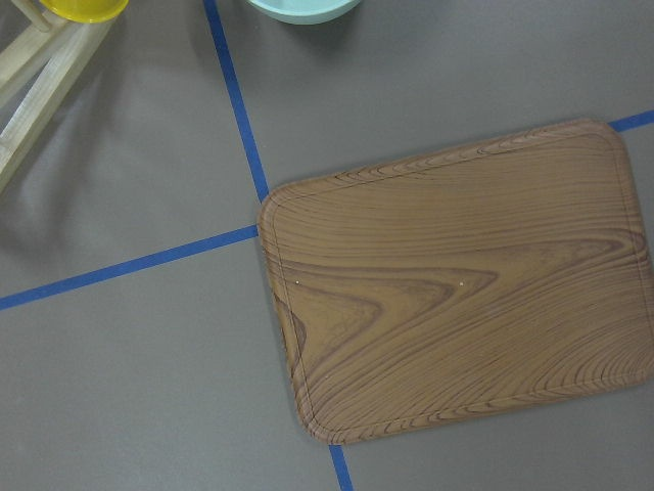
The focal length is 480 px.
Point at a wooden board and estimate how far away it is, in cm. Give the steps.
Location: (466, 281)
Endpoints: (434, 154), (490, 413)
Size in the image = sqrt((490 - 434)**2 + (413 - 154)**2) = 265 px
True size ~ 20.9 cm
Distance from the camera = focal length * true size / size in the image = 480 * 20.9 / 265 = 37.9 cm
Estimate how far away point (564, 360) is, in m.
0.37
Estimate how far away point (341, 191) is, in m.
0.38
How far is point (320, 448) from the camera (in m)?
0.39
